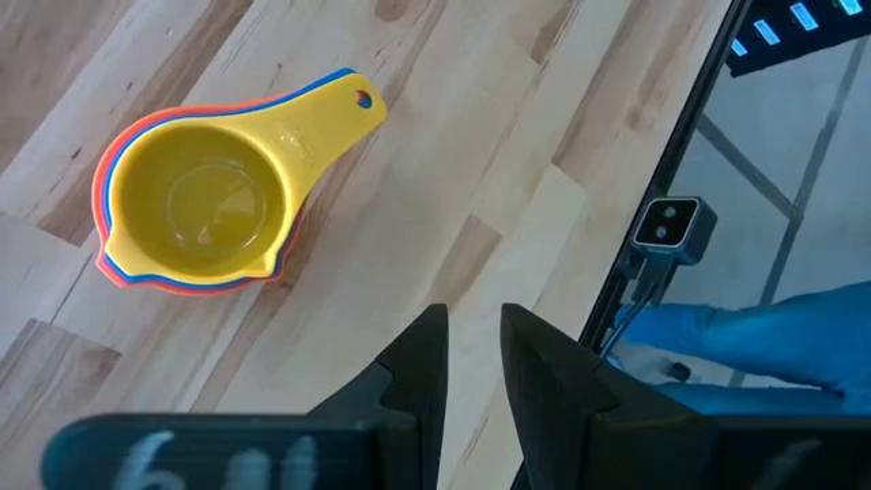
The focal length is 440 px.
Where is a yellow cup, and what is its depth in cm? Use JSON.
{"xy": [210, 172], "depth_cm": 21.6}
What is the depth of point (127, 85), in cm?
23.1
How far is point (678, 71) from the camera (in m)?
0.386
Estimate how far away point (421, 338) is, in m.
0.084
